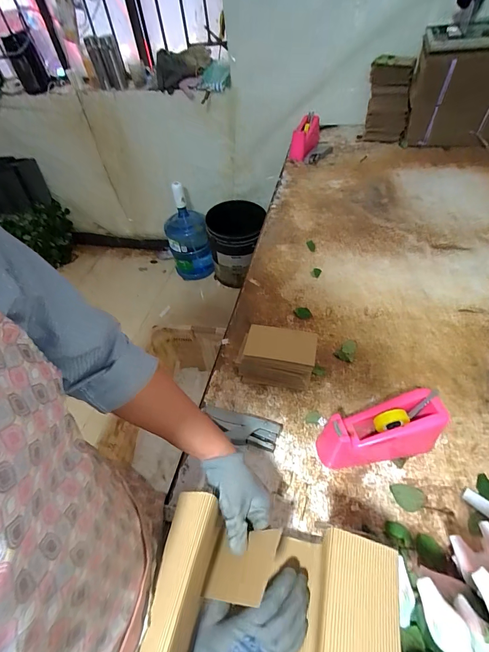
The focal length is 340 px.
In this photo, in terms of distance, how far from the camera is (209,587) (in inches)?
16.88

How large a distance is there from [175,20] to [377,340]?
1.486 metres

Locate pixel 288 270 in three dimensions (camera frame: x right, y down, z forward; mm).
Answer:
(119, -150, 913)

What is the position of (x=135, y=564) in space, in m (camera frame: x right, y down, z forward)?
(-0.116, 0.253, 0.357)

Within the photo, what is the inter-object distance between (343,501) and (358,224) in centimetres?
78.5

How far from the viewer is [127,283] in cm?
215.3

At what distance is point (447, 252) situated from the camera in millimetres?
922

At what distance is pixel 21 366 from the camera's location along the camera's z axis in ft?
0.780

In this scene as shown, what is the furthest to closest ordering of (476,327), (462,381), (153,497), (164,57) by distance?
1. (164,57)
2. (476,327)
3. (462,381)
4. (153,497)

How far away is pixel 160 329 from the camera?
142.6 cm

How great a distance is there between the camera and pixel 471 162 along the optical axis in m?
1.199

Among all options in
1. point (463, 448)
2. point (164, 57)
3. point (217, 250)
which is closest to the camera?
point (463, 448)

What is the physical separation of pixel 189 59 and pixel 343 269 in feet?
3.548

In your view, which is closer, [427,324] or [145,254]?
[427,324]

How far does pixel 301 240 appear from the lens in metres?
0.984

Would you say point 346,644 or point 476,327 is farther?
point 476,327

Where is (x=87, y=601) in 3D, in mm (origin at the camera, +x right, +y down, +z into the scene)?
(-128, 226, 275)

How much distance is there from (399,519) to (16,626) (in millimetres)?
520

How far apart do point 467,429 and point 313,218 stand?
2.274 ft

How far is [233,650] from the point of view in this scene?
0.387 meters

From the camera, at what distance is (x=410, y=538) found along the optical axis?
51.0 cm

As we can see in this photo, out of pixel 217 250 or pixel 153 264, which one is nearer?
pixel 217 250

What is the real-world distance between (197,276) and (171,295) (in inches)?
8.32
